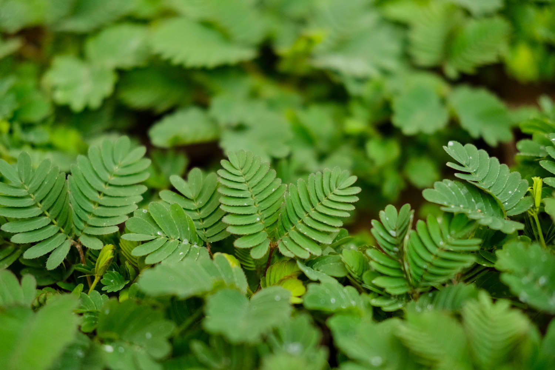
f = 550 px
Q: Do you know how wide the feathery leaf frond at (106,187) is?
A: 0.021 m
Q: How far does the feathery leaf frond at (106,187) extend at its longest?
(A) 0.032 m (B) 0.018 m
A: (A) 0.032 m
